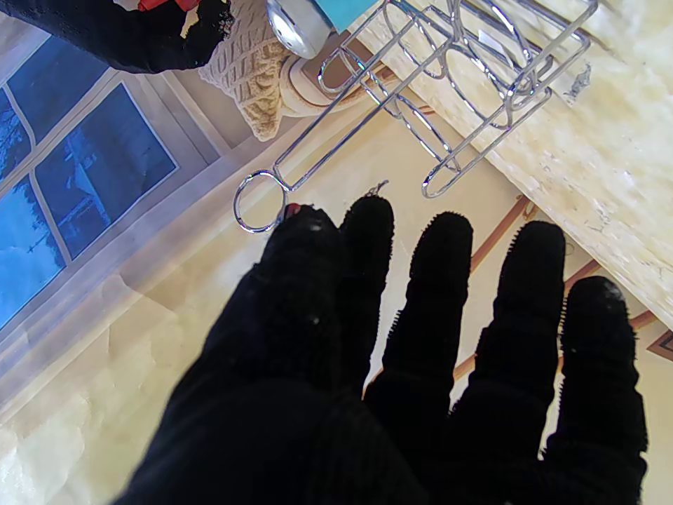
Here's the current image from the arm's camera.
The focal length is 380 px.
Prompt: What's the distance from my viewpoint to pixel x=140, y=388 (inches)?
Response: 20.0 inches

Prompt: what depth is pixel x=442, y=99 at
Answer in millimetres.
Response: 385 millimetres

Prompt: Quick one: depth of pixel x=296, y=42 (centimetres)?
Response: 21.8 centimetres

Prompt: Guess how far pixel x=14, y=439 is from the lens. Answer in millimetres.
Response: 556 millimetres

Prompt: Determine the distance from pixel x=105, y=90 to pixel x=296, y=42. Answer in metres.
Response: 0.636 metres

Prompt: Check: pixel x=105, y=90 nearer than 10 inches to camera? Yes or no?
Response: no

